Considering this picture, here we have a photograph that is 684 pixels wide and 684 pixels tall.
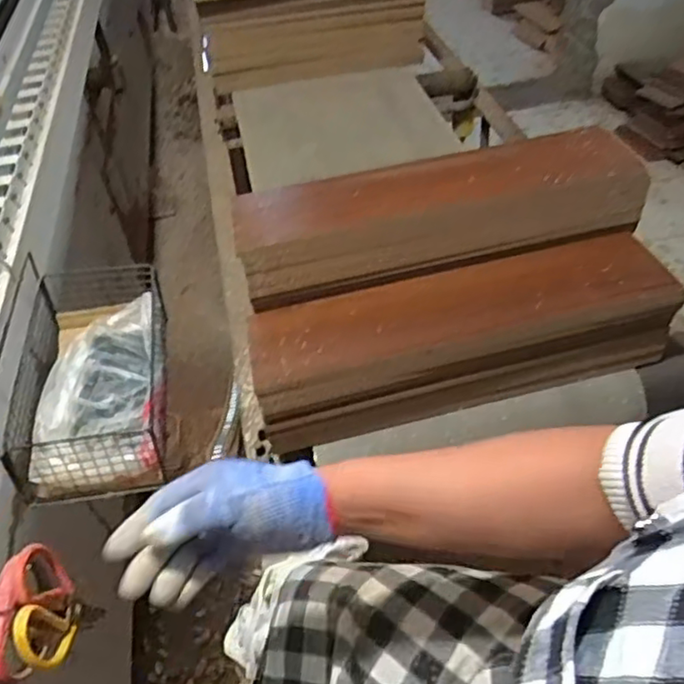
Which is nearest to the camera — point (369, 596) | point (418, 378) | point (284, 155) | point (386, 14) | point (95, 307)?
point (369, 596)

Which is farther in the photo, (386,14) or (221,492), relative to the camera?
(386,14)

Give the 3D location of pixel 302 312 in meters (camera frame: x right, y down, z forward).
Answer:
(-0.045, -0.034, 0.732)

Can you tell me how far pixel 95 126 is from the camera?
1734mm

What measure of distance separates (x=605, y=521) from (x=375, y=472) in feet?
0.515

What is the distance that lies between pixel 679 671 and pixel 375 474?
8.97 inches

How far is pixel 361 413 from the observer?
717mm

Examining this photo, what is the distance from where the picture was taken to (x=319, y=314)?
0.723 meters

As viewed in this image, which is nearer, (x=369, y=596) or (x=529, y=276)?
(x=369, y=596)

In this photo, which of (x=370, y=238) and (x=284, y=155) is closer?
(x=370, y=238)

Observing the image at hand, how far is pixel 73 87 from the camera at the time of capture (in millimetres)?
1625

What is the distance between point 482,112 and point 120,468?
1.312 metres

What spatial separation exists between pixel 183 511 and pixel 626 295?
51.5cm

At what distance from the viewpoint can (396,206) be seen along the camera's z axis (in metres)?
0.733

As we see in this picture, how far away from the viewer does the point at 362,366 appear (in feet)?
2.208

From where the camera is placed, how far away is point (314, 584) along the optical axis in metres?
0.652

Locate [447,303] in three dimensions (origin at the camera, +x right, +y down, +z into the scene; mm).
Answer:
(120, -43, 727)

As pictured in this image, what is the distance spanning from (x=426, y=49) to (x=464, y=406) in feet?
3.830

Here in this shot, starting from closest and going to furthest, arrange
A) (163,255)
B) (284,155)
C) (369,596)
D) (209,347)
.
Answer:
(369,596), (284,155), (209,347), (163,255)

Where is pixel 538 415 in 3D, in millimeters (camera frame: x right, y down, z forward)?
(235, 88, 765)

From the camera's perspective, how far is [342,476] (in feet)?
1.467

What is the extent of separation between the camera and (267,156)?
1331 millimetres

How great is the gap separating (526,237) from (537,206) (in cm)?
4.6
